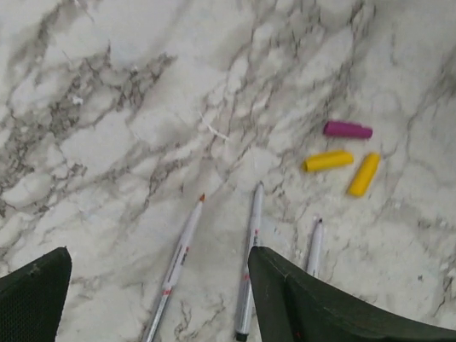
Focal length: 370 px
Q: On a round trip from its current spot to the yellow cap at (336, 158) and back, does the gripper's outbound leg head left in the camera view?
A: no
Q: From the camera's view, which way should the gripper move to get away from the yellow cap at (336, 158): right or left?
A: left
